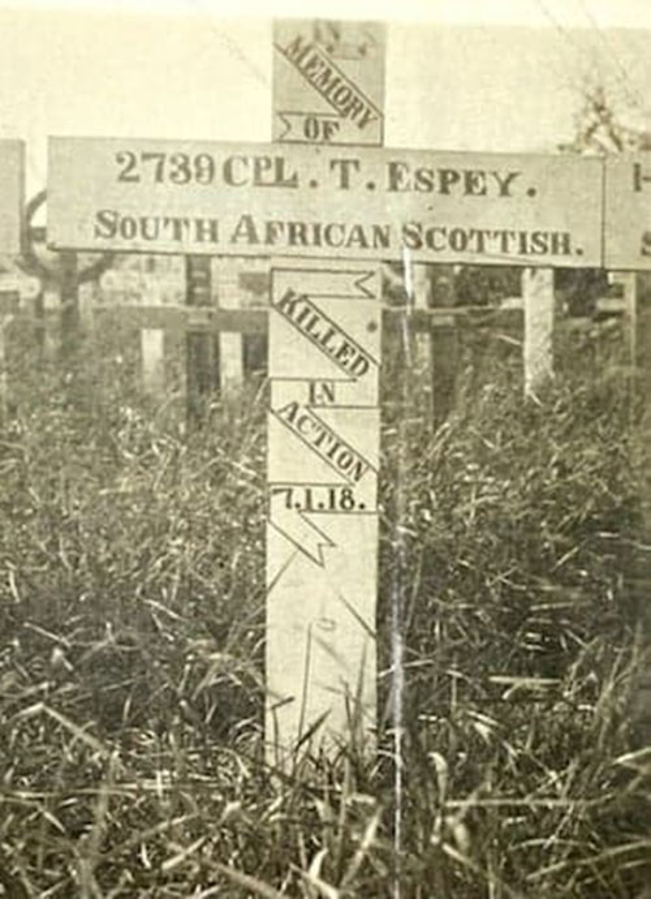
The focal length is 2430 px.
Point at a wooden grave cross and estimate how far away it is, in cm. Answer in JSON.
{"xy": [324, 313], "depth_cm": 289.6}
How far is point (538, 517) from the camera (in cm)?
293.2
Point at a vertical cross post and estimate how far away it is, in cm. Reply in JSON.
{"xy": [324, 426], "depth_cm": 289.7}
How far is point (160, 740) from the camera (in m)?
2.87
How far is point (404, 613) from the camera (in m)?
2.90
